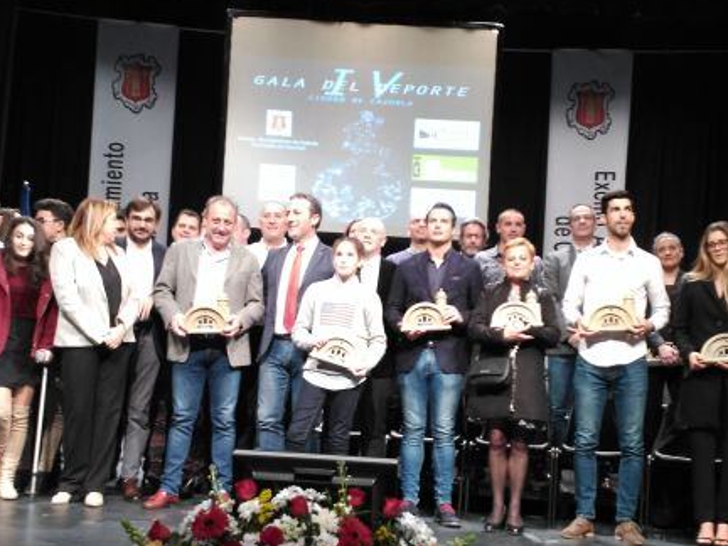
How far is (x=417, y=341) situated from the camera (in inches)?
255

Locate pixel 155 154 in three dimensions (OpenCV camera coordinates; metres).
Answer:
(-1.85, -1.05, 10.98)

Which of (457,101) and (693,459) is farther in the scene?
(457,101)

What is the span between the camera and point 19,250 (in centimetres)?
665

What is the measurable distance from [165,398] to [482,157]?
3.84 meters

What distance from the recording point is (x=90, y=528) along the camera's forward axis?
5434 mm

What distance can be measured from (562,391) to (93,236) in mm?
2628

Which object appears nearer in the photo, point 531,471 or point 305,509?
point 305,509

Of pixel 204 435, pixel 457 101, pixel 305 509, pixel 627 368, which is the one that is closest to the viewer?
pixel 305 509

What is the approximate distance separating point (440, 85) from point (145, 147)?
9.33 ft

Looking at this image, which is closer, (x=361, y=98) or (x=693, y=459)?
(x=693, y=459)

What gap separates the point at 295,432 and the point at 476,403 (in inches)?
38.1

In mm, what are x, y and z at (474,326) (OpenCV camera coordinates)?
(573, 276, 6356)

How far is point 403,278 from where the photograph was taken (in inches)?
264

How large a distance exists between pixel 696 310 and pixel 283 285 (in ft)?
7.25

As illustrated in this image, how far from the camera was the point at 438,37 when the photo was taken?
386 inches

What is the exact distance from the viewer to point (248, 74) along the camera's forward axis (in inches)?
385

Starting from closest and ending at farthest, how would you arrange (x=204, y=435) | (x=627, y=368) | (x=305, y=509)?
(x=305, y=509)
(x=627, y=368)
(x=204, y=435)

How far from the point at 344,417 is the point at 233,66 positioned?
164 inches

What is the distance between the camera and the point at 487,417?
20.5 feet

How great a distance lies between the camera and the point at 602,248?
21.2 feet

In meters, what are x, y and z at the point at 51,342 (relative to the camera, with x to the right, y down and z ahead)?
(-1.66, 0.37, 6.50)

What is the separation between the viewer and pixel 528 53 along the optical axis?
11.0 m
